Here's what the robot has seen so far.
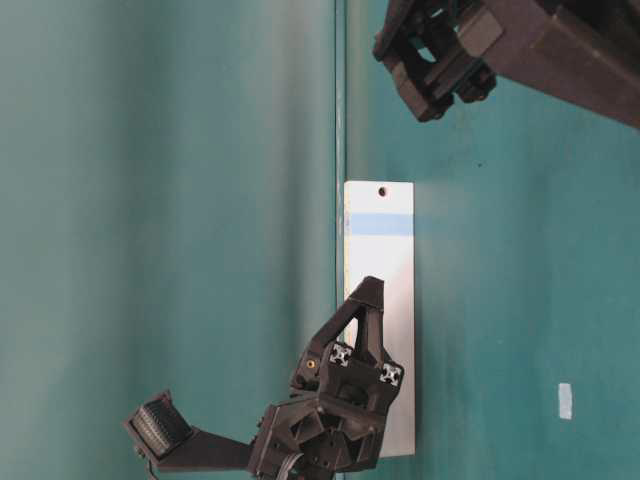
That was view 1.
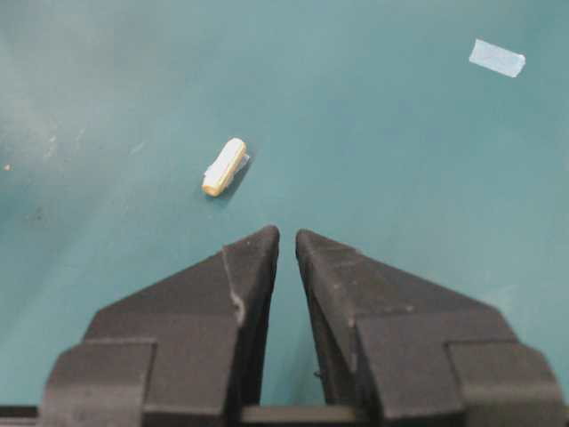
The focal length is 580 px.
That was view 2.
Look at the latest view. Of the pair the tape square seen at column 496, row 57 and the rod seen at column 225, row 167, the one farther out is the tape square.
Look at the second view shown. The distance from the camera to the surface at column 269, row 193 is 212 millimetres.
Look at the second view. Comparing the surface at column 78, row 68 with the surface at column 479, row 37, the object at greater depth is the surface at column 479, row 37.
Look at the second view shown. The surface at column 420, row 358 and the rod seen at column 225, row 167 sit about 138 millimetres from each other.
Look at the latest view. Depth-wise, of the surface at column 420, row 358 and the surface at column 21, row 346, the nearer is the surface at column 420, row 358.
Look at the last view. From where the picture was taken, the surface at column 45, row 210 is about 191 millimetres away.
